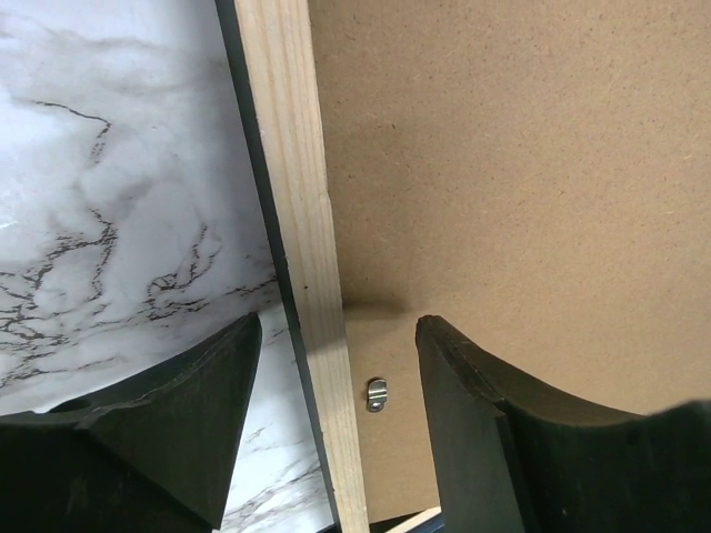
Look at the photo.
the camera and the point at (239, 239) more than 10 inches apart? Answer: no
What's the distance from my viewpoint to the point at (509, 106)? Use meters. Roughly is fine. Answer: 0.14 meters
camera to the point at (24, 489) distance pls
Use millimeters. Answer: 48 millimeters
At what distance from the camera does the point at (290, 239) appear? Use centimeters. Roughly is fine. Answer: 12 centimeters
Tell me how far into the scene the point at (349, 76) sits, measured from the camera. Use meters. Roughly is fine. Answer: 0.12 meters
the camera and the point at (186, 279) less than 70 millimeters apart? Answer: no
